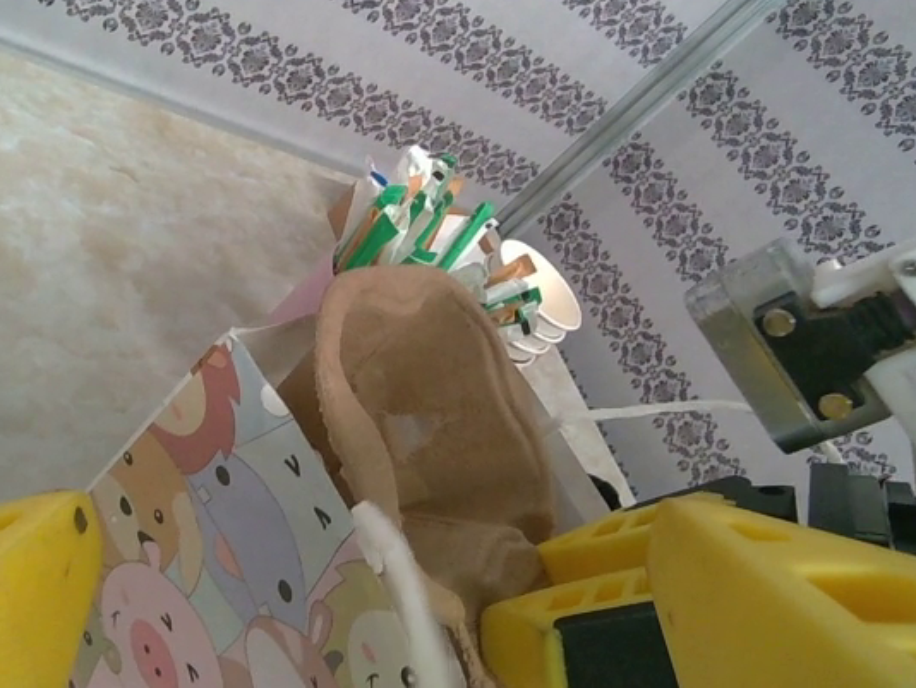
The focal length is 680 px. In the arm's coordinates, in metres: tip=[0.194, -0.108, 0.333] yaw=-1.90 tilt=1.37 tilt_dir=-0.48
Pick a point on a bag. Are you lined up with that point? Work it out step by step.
Bag: at (409, 397)
Going straight down, the gripper lands: below the picture
Error right in the picture: about 0.070 m
Error up in the picture: about 0.107 m
Picture right, in the arm's axes = (cos(yaw), sin(yaw)) = (cos(-1.90), sin(-1.90)) = (-0.323, -0.946)
Picture up, in the arm's axes = (-sin(yaw), cos(yaw)) = (0.946, -0.323)
Move = error right * picture right + error up * picture up = 0.070 * (-0.323, -0.946) + 0.107 * (0.946, -0.323) = (0.079, -0.101) m
Target = tip + move = (0.194, -0.108) + (0.079, -0.101) = (0.273, -0.209) m
Length of the move = sqrt(0.079^2 + (-0.101)^2) = 0.128 m
Lined up (within 0.02 m)? 0.128 >= 0.02, so no
